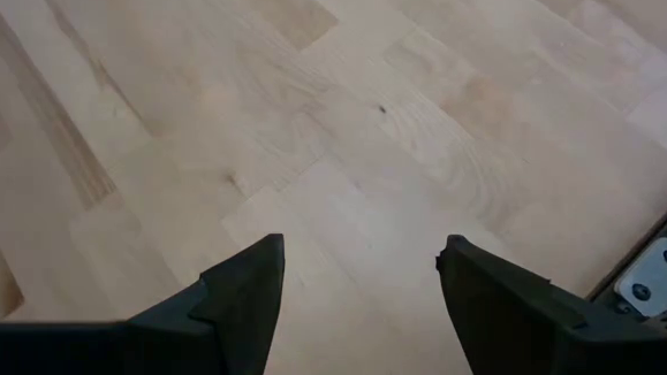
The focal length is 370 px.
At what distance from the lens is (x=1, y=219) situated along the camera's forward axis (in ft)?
0.948

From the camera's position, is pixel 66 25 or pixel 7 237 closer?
pixel 7 237

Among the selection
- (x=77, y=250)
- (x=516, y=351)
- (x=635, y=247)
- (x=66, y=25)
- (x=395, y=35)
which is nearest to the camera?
(x=516, y=351)

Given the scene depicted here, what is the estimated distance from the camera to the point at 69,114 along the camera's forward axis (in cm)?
31.8

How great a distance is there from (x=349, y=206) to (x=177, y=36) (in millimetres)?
228

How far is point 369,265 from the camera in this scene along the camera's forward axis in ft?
0.850

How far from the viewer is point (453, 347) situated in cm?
23.8

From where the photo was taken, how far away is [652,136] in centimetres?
27.6

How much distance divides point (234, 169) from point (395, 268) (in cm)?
14.3

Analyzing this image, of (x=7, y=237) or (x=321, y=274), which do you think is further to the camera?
(x=7, y=237)

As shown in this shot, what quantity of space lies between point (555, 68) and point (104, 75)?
1.275 feet

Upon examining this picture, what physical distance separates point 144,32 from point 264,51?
120 millimetres

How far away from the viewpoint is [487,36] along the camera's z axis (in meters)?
0.317

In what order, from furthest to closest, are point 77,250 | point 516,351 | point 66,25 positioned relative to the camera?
point 66,25 → point 77,250 → point 516,351

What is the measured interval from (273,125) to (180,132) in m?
0.078

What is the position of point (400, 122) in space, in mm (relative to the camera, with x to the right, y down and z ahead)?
(53, -51, 295)

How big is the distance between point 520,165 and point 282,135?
0.182 metres

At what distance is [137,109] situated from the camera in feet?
1.035

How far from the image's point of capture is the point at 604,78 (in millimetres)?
296

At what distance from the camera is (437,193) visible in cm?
27.3

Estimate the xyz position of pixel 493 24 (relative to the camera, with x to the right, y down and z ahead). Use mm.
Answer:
(139, -141, 320)

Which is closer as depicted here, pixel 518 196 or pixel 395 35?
pixel 518 196

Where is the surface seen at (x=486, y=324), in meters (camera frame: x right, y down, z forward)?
(0.033, 0.030, 0.081)
